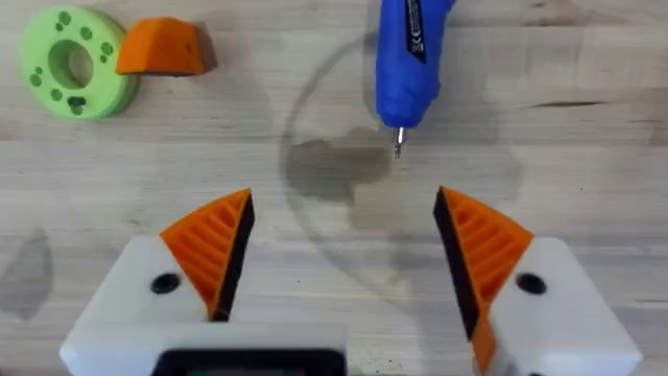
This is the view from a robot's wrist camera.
<question>Range to the screwdriver at pixel (x=410, y=57)?</question>
<answer>0.262 metres.</answer>
<question>Not the pixel distance, the real one: how far is the screwdriver at pixel (x=410, y=57) from pixel (x=413, y=48)?</question>
<answer>0.006 metres.</answer>
<question>Need to know how much deeper pixel (x=421, y=226) is than pixel (x=413, y=48).</question>
<answer>0.078 metres.</answer>
<question>Pixel (x=494, y=95) is less than 0.6 metres from camera, true? (yes/no)</question>
<answer>Yes.</answer>
<question>I want to know how far pixel (x=547, y=353) is from the camera.</question>
<answer>0.096 metres.</answer>
<question>Find the distance between pixel (x=361, y=289) and the camera.</question>
<answer>0.358 metres.</answer>
<question>Estimate depth: pixel (x=311, y=92).</question>
<answer>0.316 metres.</answer>
<question>What's the distance between pixel (x=361, y=289) and pixel (x=212, y=136)?</question>
<answer>0.194 metres.</answer>
